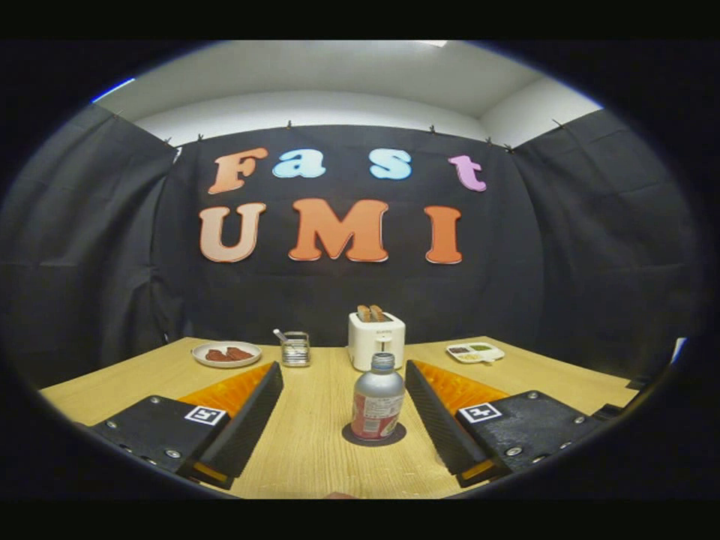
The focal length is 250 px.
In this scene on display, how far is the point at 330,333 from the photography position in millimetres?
983

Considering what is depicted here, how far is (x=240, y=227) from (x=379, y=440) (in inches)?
39.60

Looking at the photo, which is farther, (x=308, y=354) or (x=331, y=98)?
(x=331, y=98)

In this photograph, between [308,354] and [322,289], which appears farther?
[322,289]

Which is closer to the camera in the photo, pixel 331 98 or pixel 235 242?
pixel 235 242

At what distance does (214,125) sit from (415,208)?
1.495m

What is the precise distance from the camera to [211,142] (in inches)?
38.38

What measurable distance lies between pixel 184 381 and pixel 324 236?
788 millimetres

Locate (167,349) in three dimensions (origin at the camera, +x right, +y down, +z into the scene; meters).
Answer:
(-0.710, 0.335, 0.662)

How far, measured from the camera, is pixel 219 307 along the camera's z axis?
0.940m

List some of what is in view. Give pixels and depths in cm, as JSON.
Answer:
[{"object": "white plate", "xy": [226, 352], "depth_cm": 67.5}, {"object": "wooden table", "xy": [307, 451], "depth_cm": 27.9}, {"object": "white toaster", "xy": [375, 338], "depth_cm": 63.9}, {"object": "metal cup", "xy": [296, 349], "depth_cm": 68.8}, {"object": "dark round coaster", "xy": [387, 441], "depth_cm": 31.0}, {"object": "small silver bottle", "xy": [378, 401], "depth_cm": 30.3}]

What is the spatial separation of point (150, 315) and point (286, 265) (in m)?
0.745

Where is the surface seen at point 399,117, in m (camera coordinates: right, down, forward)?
(0.310, -1.237, 1.406)

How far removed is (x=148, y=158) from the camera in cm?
79.2

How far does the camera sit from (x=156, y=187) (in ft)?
2.866

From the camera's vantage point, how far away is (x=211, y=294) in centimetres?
93.7

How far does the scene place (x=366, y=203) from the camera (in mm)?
1024

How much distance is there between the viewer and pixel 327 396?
498 millimetres
